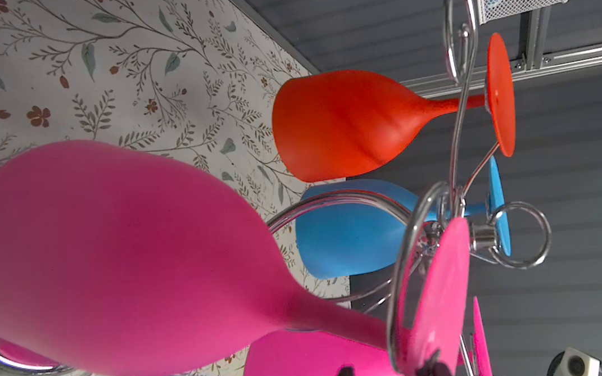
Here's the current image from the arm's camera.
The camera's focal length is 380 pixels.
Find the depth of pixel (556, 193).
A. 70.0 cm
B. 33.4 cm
A
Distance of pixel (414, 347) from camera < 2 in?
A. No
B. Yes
A
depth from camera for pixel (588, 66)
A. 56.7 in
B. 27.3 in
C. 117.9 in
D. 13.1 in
B
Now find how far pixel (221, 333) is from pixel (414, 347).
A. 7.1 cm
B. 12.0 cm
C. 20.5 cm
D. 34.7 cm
A
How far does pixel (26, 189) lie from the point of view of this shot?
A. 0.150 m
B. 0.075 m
A
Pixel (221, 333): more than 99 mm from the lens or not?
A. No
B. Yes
B
